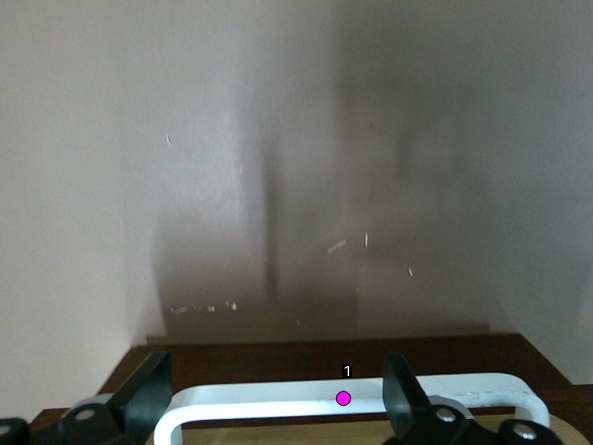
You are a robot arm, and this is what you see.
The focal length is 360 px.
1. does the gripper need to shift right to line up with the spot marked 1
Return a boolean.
true
